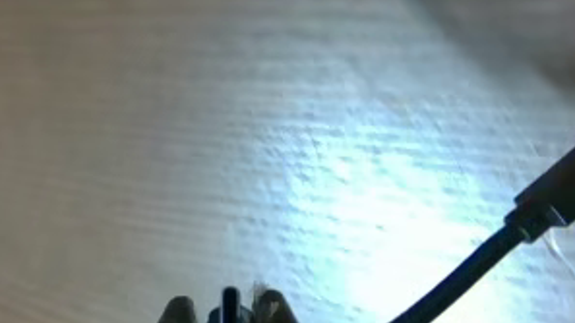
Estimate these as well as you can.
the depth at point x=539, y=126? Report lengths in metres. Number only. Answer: 0.162
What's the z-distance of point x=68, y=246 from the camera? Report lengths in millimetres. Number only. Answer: 241
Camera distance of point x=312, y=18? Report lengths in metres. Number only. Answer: 0.169
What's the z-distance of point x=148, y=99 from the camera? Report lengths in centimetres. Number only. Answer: 19.9
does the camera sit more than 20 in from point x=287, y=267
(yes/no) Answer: No
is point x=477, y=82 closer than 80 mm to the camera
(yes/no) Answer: No
